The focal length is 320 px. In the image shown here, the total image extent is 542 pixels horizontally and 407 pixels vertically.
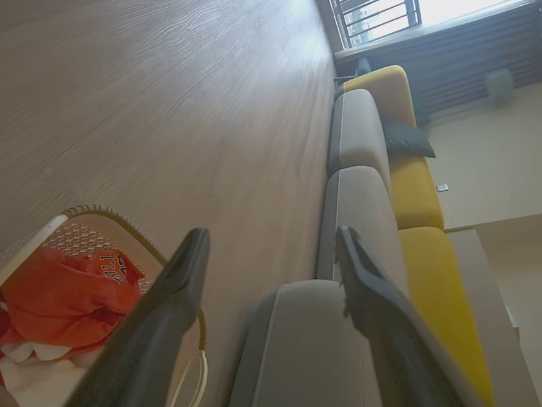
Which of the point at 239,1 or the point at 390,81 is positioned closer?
the point at 239,1

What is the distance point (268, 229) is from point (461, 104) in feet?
11.479

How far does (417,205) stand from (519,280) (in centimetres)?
119.2

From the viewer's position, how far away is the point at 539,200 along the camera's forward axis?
2277 millimetres

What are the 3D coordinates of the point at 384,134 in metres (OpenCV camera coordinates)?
(0.976, -0.603, 2.691)

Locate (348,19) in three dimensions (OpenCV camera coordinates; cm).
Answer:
(89.3, -212.8, 355.5)

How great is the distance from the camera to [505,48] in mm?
3154

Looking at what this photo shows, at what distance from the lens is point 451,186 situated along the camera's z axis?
2697 mm

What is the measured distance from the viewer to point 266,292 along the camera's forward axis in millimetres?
1030

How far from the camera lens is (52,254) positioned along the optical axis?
1.230ft

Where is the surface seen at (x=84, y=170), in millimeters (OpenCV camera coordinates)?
(-322, -58, 549)

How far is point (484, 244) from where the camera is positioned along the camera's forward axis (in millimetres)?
2493

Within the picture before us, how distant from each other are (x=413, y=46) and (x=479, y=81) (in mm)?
863

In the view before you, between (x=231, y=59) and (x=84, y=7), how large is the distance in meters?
0.604

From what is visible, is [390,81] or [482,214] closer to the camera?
[482,214]

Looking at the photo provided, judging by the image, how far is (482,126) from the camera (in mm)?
3171

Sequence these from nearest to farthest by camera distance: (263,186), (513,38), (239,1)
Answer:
(263,186) < (239,1) < (513,38)

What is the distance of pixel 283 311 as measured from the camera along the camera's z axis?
0.783 metres

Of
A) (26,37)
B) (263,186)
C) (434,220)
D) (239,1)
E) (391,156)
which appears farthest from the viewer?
(391,156)

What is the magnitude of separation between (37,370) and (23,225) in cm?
19.6

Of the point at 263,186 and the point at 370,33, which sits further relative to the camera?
the point at 370,33

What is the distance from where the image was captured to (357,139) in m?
2.100

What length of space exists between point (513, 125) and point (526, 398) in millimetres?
2570
